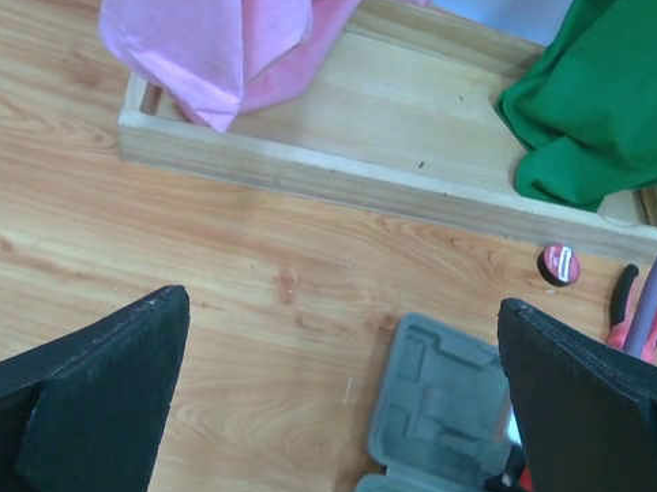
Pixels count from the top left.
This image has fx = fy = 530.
depth gap pixel (566, 134) vs pixel (180, 414) = 17.7 centimeters
depth to pixel (15, 11) = 48.1 centimeters
pixel (434, 346) z-depth = 44.6 centimeters
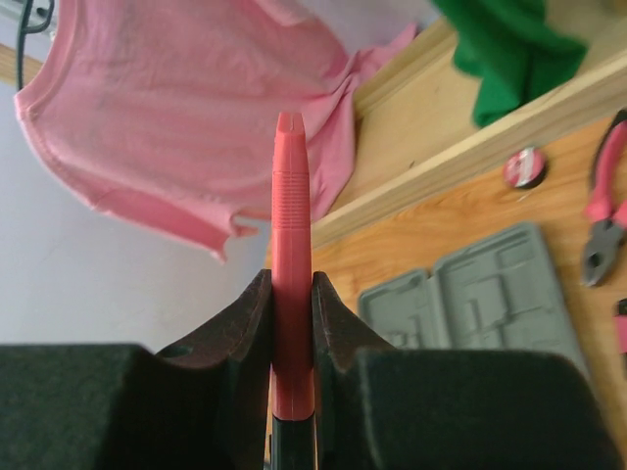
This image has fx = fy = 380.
depth to pixel (206, 335) = 8.5 centimeters
pixel (484, 205) z-depth = 43.2 centimeters
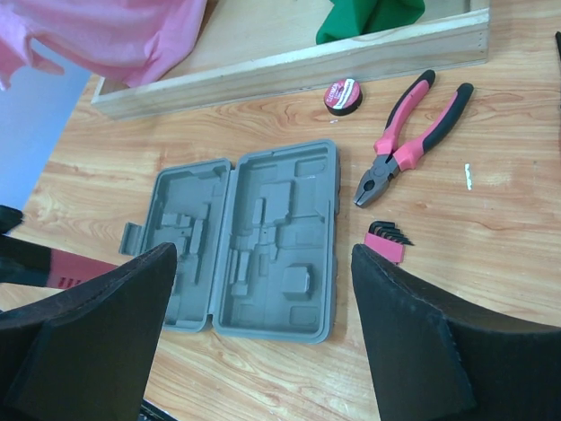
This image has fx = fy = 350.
depth to pixel (327, 367) = 30.6 centimeters
pixel (72, 125) z-depth = 68.0 centimeters
